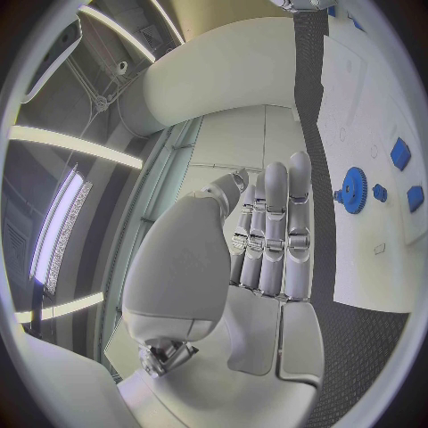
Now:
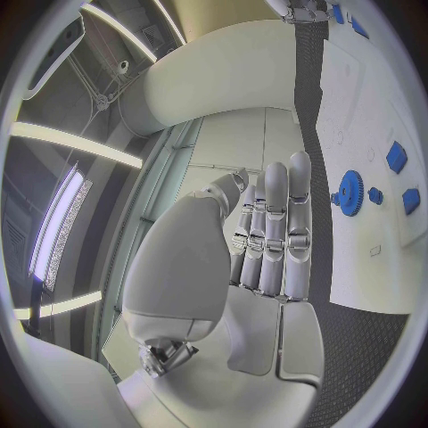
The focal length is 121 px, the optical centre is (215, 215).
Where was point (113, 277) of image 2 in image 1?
[115, 278]
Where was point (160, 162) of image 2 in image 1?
[161, 162]
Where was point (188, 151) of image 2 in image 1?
[188, 150]
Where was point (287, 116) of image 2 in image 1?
[287, 113]
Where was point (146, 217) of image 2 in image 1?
[147, 217]
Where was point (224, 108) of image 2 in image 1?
[223, 107]
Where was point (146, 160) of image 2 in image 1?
[146, 161]
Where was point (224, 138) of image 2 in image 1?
[224, 137]
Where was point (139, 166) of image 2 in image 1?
[139, 167]
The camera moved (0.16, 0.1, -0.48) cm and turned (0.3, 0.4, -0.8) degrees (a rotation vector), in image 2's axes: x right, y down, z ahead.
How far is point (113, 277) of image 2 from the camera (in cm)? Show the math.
In image 1: (115, 278)
Lens distortion: too large to triangulate
Depth ≈ 149.2 cm
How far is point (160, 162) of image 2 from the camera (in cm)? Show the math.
In image 1: (161, 162)
Lens distortion: too large to triangulate
Depth ≈ 178.6 cm
